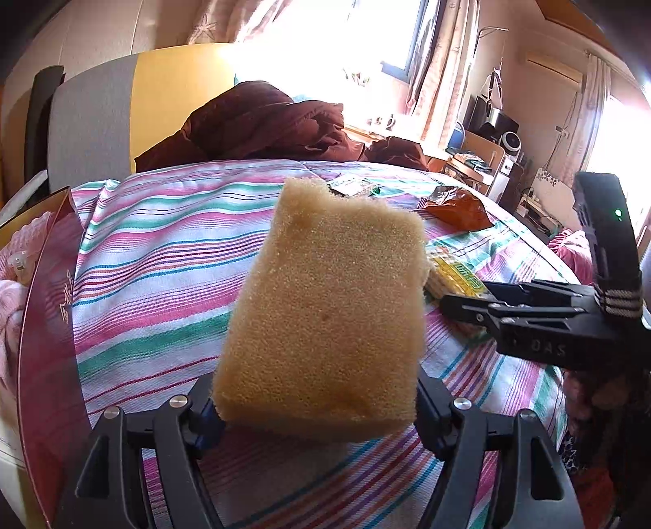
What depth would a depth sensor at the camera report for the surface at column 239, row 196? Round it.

Approximately 26 centimeters

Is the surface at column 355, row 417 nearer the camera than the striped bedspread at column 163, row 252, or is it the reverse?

The surface at column 355, row 417

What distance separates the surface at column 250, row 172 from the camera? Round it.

Approximately 32 centimeters

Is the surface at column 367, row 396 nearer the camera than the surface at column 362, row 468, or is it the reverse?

The surface at column 367, row 396

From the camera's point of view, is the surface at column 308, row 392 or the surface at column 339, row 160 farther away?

The surface at column 339, row 160

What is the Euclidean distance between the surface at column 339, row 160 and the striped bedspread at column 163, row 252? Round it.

Approximately 39 centimeters

